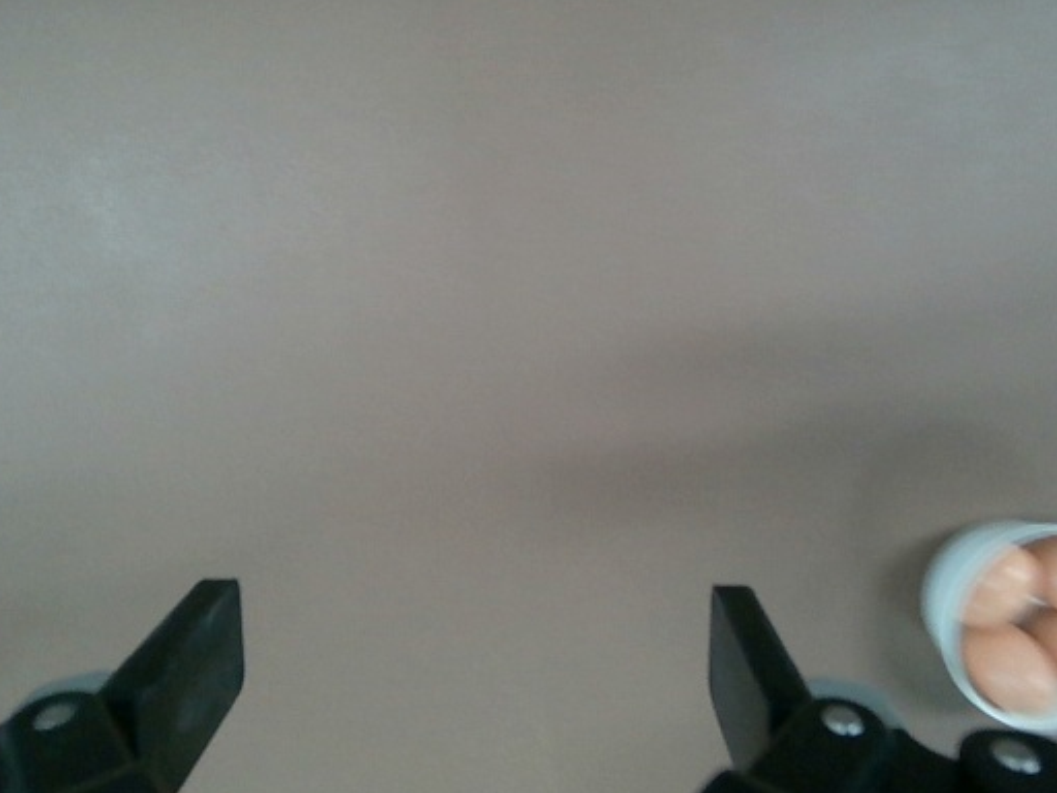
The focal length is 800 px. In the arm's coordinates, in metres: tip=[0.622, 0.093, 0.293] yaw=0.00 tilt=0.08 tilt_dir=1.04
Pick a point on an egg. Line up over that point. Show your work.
Egg: pixel (1006, 659)
Going straight down, the gripper lands at: (491, 390)
Error right in the image ~ 0.289 m
Error up in the image ~ -0.156 m
Image right, in the arm's axes = (cos(yaw), sin(yaw)) = (cos(0.00), sin(0.00)) = (1.000, 0.000)
Image up, in the arm's axes = (-sin(yaw), cos(yaw)) = (0.000, 1.000)
Move = error right * image right + error up * image up = 0.289 * (1.000, 0.000) + (-0.156) * (0.000, 1.000) = (0.289, -0.156) m
Target = tip + move = (0.622, 0.093) + (0.289, -0.156) = (0.911, -0.063) m
Distance to move = sqrt(0.289**2 + (-0.156)**2) = 0.328 m
Already lined up (within 0.02 m)? 0.328 >= 0.02, so no
